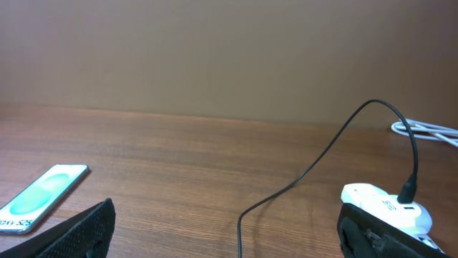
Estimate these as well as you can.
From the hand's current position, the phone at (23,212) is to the left.
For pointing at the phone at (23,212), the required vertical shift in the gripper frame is down.
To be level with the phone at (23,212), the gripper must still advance 0.169 metres.
